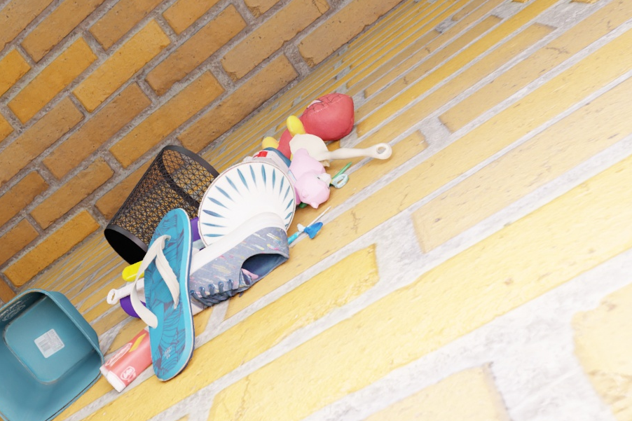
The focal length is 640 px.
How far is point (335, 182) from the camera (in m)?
1.124
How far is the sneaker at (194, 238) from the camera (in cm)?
126.4
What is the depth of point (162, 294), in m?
0.905
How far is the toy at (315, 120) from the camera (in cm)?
139.9
